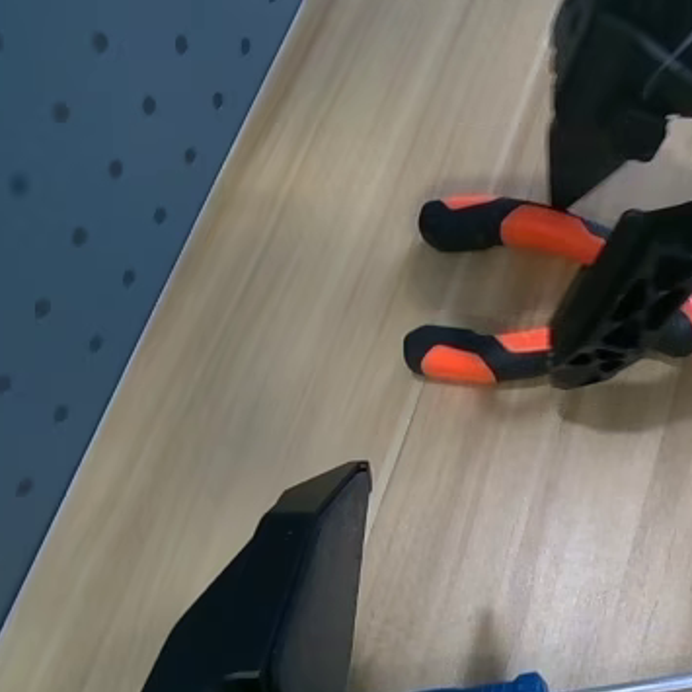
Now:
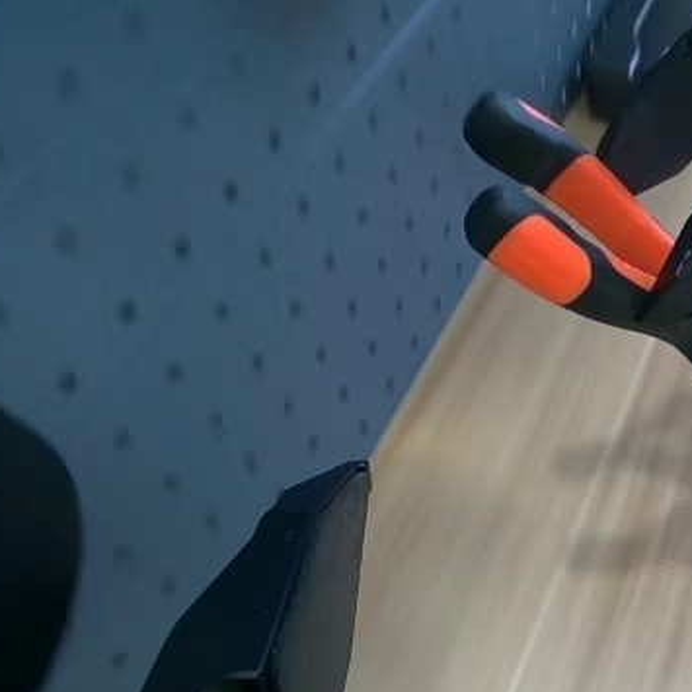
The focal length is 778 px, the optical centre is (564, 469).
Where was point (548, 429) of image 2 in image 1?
[427, 141]
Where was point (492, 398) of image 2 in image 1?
[356, 105]
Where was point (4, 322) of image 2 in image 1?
out of view
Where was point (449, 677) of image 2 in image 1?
[330, 430]
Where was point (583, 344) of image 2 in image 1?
[464, 32]
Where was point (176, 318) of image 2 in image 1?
out of view
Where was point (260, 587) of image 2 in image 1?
on the gripper
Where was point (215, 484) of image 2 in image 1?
out of view
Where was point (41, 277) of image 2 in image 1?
out of view
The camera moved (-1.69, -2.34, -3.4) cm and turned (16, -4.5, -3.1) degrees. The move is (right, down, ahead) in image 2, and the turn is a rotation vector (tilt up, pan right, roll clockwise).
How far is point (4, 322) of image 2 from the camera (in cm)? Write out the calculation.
Match in image 1: out of view, so can't triangulate
Estimated depth: about 17.7 cm
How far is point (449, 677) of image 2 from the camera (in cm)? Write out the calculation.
Match in image 1: (330, 430)
Lens distortion: small
Corrected for the turn = (330, 430) rotated by (-16, 4.5, 3.1) degrees = (387, 638)
Shift in x = 387 - 449 = -62 px
Pixels from centre = 387 - 564 = -177 px
Depth = (focal length * move right - pixels from centre * move ahead) / shift = (778 * (-1.69) - (-177) * (-3.4)) / (-62) = (-1314.82 - 601.8) / (-62) = -1916.62 / (-62) = 30.9 cm
